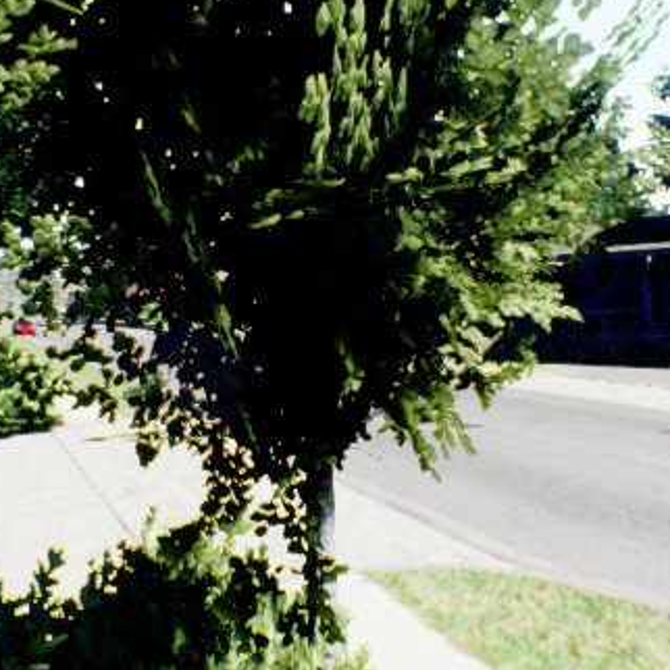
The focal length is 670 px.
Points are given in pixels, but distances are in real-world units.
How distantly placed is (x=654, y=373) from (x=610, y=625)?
19.4m

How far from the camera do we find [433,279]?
2.85 metres

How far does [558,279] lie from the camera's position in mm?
33876

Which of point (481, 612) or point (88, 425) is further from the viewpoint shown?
point (88, 425)

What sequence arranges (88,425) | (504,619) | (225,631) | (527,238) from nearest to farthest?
(527,238), (225,631), (504,619), (88,425)

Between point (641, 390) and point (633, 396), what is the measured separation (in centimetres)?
146

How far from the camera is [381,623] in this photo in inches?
224

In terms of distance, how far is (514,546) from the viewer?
757 cm

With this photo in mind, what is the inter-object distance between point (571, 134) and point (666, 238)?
1218 inches

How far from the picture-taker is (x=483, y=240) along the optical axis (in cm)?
263

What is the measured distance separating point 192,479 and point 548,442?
6611 mm

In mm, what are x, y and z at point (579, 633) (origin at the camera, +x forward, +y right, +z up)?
(5499, 1892, -2301)

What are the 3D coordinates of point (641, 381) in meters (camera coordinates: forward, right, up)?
(21.02, 9.32, -1.32)

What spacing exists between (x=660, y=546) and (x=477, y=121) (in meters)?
6.79

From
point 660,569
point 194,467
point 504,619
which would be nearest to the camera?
point 504,619

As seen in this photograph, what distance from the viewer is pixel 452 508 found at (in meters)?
8.88

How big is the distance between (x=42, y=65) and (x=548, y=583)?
6126 mm

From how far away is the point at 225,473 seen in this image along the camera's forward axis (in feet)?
9.43

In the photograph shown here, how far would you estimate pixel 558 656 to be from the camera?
5.17m

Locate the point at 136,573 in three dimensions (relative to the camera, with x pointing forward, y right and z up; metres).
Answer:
(4.81, -1.42, -1.67)

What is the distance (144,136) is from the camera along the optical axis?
154 inches

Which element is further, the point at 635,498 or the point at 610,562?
the point at 635,498

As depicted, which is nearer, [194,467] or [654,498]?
[654,498]
